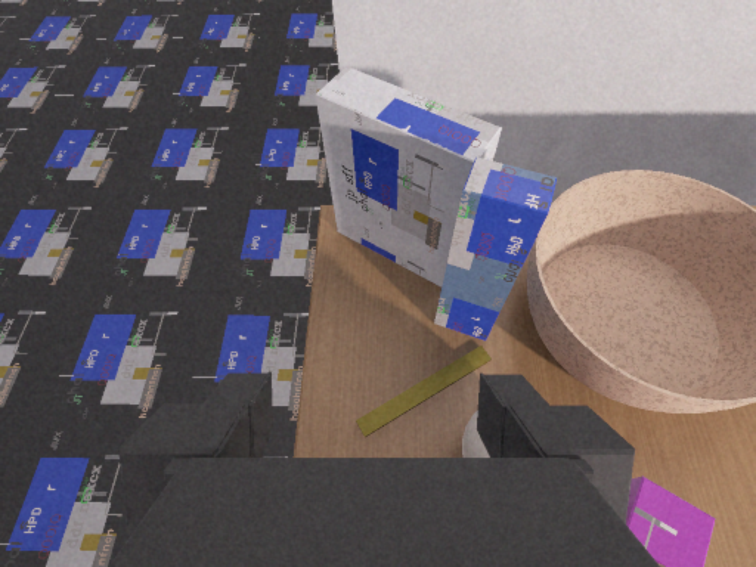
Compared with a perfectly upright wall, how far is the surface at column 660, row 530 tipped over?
about 90 deg
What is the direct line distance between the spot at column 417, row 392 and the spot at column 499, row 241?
about 0.139 meters
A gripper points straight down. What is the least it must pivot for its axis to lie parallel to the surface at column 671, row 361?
about 90 deg
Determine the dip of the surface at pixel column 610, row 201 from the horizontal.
about 80 deg
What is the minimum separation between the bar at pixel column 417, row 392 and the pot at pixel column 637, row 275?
about 0.040 meters
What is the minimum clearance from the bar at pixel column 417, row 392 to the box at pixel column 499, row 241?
about 0.006 meters
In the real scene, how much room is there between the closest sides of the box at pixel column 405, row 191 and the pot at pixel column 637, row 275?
about 0.045 meters
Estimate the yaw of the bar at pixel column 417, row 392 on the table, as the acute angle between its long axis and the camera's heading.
about 61 deg
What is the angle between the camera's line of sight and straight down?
about 30 deg
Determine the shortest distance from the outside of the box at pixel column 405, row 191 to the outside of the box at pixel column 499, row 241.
about 0.008 meters
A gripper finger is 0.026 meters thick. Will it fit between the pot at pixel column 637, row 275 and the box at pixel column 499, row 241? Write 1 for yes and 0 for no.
0
